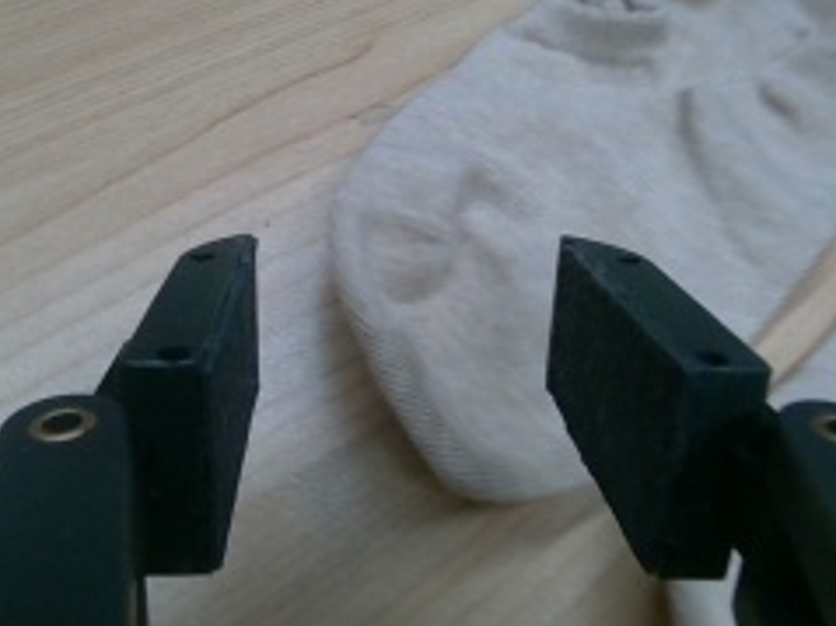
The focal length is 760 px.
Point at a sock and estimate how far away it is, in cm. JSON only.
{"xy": [659, 120], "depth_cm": 17.6}
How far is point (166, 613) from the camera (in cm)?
11.1
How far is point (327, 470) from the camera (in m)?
0.125
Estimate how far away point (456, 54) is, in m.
0.182
